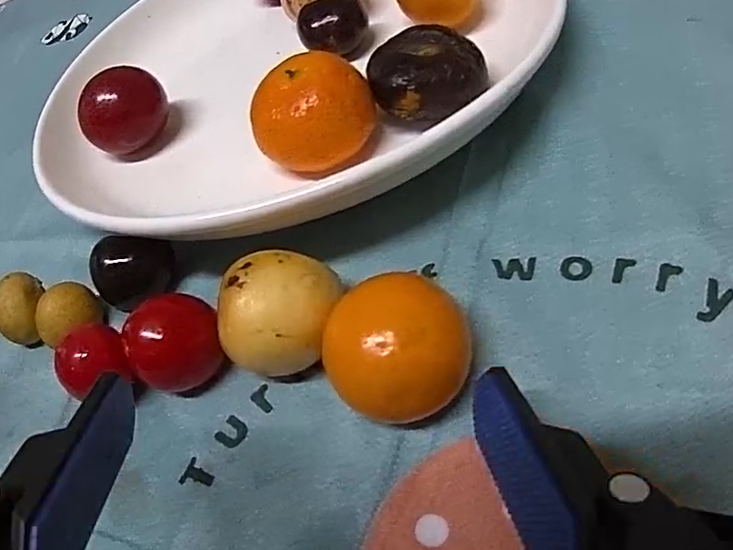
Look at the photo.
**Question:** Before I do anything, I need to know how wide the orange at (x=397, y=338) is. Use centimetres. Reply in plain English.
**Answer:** About 3.6 cm across.

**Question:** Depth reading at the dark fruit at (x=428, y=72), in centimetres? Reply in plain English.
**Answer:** 18.1 cm from the camera.

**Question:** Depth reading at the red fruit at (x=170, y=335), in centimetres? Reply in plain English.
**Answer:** Estimated at 16.1 cm.

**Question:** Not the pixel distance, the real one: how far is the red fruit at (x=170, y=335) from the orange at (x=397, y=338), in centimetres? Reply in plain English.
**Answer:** Around 7.1 cm.

